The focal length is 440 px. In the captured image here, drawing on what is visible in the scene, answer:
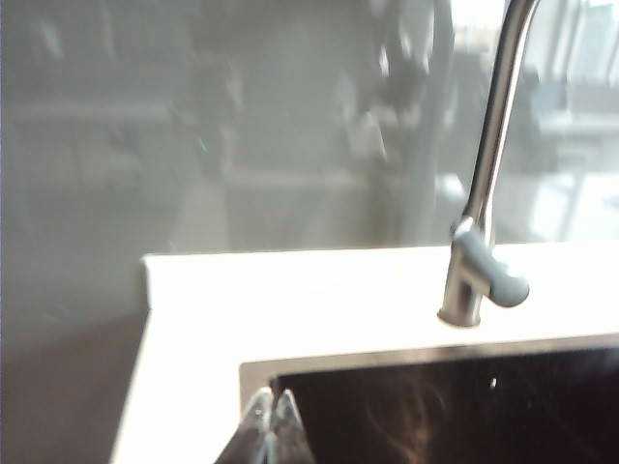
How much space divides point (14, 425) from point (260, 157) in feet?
1.372

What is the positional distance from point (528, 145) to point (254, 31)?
345mm

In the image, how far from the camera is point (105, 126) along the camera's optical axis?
0.424m

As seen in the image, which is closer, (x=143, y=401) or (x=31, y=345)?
(x=143, y=401)

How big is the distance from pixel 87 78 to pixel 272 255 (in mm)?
251

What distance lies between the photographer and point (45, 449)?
52.0 cm

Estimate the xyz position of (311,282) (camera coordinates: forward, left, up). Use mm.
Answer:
(510, 7, -58)

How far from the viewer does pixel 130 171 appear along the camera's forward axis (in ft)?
1.452

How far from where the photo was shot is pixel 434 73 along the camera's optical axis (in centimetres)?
47.9

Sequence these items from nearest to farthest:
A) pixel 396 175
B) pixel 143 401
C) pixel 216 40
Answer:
pixel 143 401 < pixel 216 40 < pixel 396 175

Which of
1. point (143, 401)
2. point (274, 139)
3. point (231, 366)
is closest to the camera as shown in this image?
point (143, 401)

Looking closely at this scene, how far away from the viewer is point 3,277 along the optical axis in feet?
1.466

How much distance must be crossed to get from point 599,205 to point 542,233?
86mm

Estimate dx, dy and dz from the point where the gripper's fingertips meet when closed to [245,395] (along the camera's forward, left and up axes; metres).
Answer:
(0.257, 0.049, -0.092)

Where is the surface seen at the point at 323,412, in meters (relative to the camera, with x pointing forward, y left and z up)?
(0.395, -0.005, -0.161)

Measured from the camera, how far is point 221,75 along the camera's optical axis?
0.433 m

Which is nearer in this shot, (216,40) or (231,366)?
(231,366)

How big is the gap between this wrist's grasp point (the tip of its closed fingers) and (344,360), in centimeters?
31.7

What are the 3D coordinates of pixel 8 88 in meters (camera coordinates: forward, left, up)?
(0.395, 0.279, 0.131)

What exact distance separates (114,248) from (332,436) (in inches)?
11.41

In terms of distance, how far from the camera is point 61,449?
0.525 meters

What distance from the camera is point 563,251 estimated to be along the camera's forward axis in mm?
575

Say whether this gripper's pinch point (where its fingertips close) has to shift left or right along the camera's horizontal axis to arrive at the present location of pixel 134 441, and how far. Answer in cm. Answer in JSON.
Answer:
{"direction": "left", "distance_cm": 11.6}

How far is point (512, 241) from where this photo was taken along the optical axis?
0.576 m

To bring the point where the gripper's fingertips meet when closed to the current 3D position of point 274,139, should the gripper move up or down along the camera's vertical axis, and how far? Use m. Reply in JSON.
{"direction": "up", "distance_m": 0.137}

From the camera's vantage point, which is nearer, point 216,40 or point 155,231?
point 216,40

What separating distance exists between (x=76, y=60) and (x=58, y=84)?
0.092 ft
